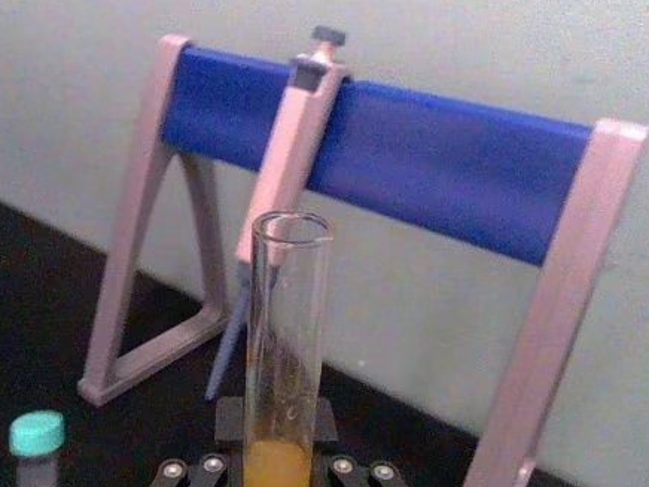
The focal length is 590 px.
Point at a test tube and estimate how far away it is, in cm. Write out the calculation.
Pixel: (282, 468)
Edge pixels: (247, 371), (318, 375)
Size in pixels = √((318 − 247)² + (375 − 371)²) = 71 px
Actual size ≈ 1.5 cm
Depth = focal length × actual size ÷ size in pixels = 590 × 1.5 ÷ 71 = 12.5 cm
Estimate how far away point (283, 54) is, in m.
0.47
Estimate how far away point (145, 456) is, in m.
0.41
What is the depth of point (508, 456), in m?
0.28
